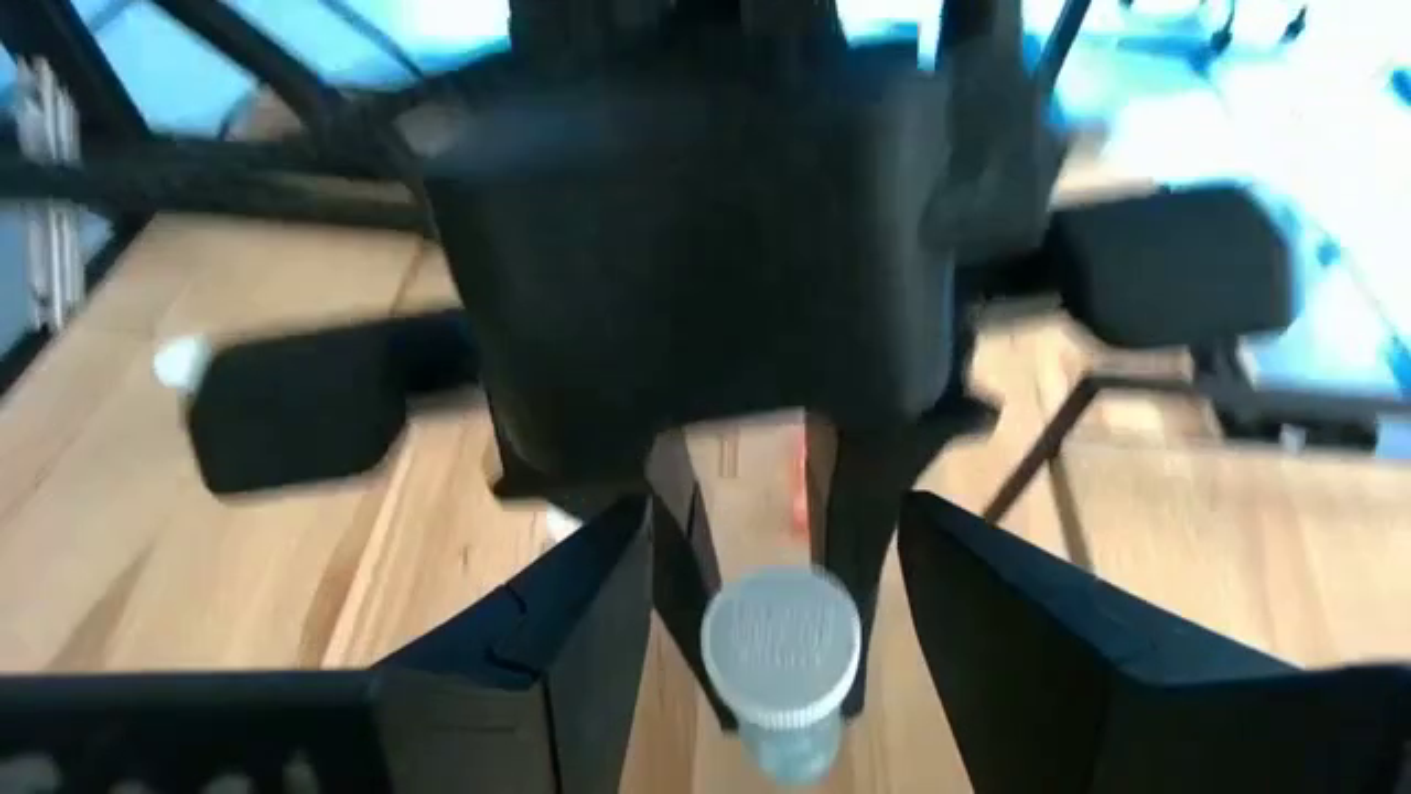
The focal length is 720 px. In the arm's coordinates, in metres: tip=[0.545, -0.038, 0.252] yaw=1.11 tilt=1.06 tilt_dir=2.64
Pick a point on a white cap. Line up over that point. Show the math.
White cap: pixel (781, 627)
Spot straight below the gripper: (770, 583)
Offset right in the picture ~ 0.001 m
Offset up in the picture ~ -0.007 m
Picture right, in the arm's axes = (cos(yaw), sin(yaw)) = (cos(1.11), sin(1.11)) = (0.445, 0.896)
Picture up, in the arm's axes = (-sin(yaw), cos(yaw)) = (-0.896, 0.445)
Move = offset right * picture right + offset up * picture up = 0.001 * (0.445, 0.896) + (-0.007) * (-0.896, 0.445) = (0.007, -0.002) m
Goal = tip + move = (0.545, -0.038) + (0.007, -0.002) = (0.552, -0.040) m
Length of the move = sqrt(0.007**2 + (-0.002)**2) = 0.007 m
Already lined up (within 0.02 m)? 0.007 < 0.02, so yes
